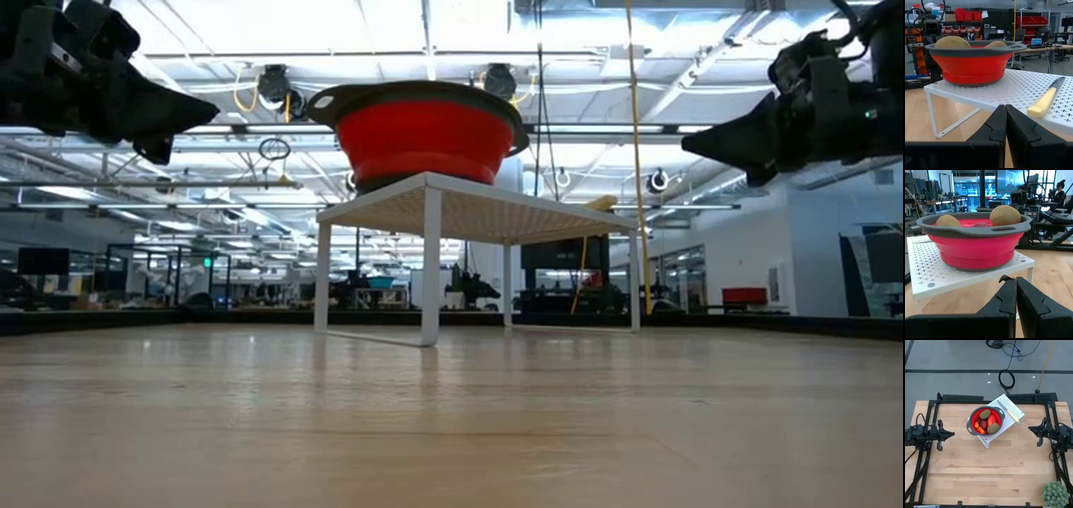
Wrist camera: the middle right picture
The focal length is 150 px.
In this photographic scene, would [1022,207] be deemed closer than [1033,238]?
Yes

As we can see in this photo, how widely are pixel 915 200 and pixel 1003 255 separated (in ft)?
14.65

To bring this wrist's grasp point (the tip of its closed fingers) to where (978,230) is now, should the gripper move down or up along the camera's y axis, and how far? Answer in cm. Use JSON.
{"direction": "up", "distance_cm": 4.7}

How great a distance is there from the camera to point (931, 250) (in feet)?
1.16

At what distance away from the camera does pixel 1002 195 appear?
1249 millimetres

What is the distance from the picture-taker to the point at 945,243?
0.715 feet

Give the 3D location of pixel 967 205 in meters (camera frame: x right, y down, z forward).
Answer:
(-0.708, -1.654, 5.209)

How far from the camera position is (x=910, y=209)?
463.0 centimetres

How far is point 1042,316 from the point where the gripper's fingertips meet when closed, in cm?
5.3

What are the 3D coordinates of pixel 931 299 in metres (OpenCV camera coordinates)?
(-0.148, 0.120, 0.403)

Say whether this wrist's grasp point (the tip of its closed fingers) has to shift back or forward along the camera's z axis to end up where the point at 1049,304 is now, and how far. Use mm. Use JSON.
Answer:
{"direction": "back", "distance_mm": 44}

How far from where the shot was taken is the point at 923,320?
0.04 m

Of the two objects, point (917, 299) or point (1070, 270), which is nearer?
point (917, 299)

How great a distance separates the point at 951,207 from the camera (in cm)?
525.7

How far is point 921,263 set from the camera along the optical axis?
291 millimetres

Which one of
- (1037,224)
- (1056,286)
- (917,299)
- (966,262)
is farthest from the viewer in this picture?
(1037,224)

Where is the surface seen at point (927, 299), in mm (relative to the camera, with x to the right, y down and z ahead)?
(-159, 119, 406)

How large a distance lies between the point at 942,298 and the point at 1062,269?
421 mm

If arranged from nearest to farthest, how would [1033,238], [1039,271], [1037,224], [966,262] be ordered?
[966,262] → [1039,271] → [1033,238] → [1037,224]

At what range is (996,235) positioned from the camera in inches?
6.80

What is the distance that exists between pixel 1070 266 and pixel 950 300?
0.45 metres

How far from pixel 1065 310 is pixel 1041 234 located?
3.630 ft

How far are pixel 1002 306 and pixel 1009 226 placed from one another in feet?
0.48

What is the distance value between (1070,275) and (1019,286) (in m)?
0.50

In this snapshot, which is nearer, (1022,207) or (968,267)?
(968,267)

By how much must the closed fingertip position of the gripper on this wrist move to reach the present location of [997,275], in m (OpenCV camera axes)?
(-0.004, 0.017, 0.149)

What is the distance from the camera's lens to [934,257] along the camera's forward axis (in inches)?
12.58
